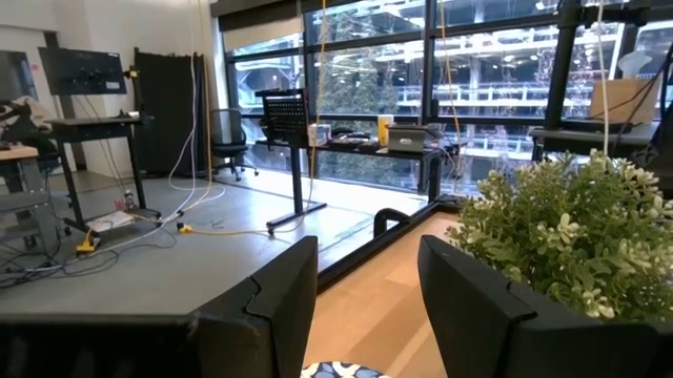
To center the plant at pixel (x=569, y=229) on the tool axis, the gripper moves 5.7in to the right and 1.8in down.
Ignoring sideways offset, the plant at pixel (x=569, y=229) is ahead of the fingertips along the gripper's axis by 4.3in.
